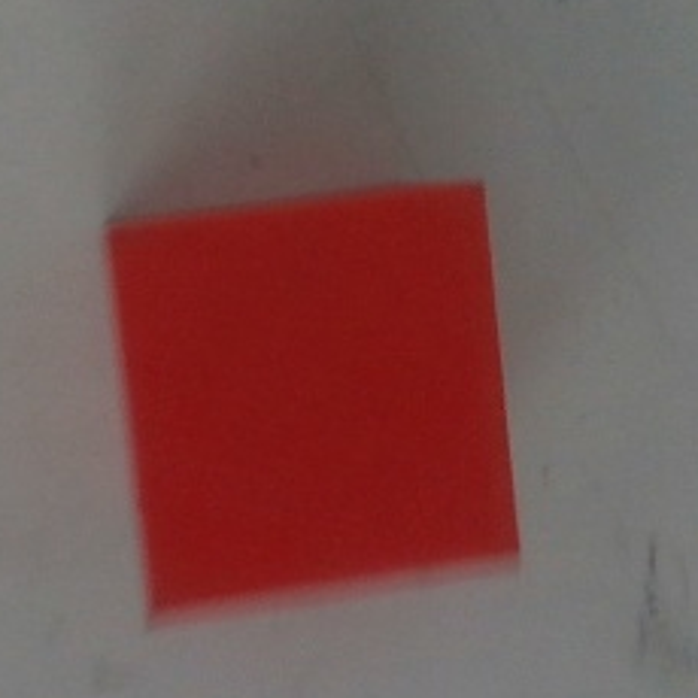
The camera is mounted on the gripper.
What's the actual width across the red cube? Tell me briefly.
Somewhere near 2.0 inches.
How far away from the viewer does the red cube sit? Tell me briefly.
Looks like 7.0 inches.
